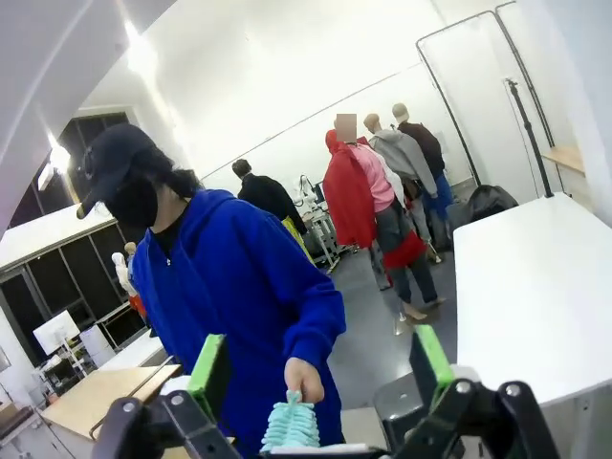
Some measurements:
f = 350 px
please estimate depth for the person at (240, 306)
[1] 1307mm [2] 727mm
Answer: 2
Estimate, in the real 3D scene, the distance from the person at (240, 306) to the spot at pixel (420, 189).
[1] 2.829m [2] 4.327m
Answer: 1
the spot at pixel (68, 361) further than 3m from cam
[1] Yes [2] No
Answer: 1
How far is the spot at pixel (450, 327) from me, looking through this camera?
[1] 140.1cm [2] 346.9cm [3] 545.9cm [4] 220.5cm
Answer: 4
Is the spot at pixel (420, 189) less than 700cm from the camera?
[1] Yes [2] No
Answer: 1
